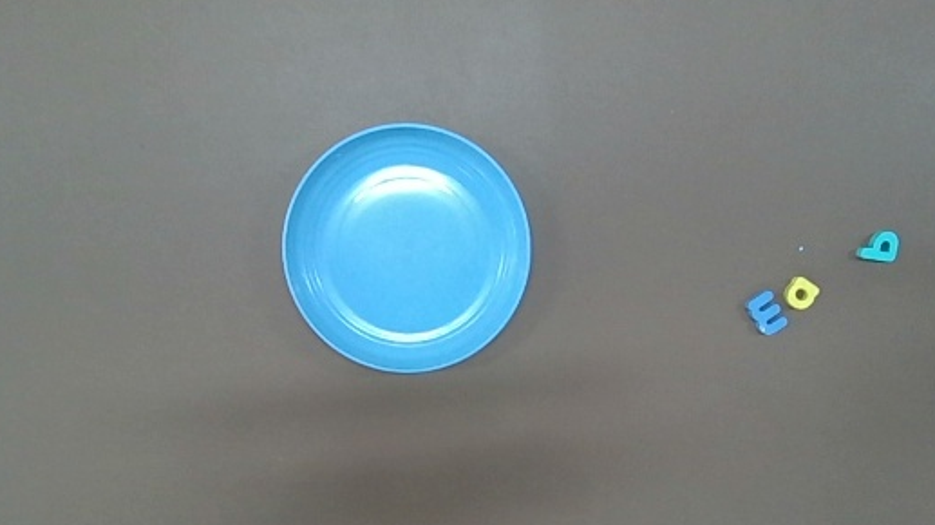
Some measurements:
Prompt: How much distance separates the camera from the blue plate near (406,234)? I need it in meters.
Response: 0.573m

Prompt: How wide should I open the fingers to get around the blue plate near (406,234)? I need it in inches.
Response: 7.7in

